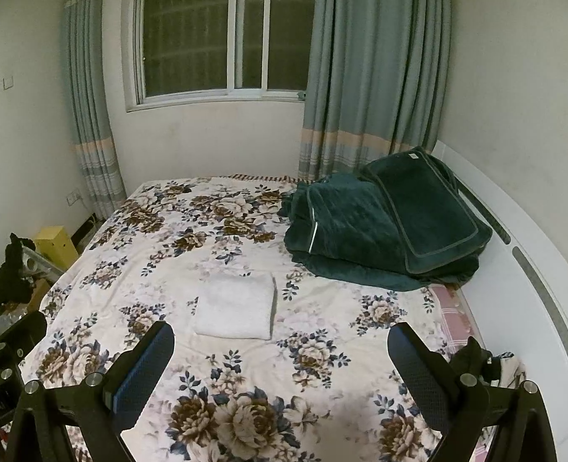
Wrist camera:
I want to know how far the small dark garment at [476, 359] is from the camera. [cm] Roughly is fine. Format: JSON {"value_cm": 40}
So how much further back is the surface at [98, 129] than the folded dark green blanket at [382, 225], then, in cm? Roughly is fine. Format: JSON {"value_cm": 38}
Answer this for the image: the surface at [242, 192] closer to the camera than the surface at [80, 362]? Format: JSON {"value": false}
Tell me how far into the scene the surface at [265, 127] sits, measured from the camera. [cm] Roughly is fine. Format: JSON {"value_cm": 118}
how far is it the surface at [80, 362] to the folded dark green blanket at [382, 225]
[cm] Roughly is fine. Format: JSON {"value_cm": 87}
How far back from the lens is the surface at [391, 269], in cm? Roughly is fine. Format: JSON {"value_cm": 66}
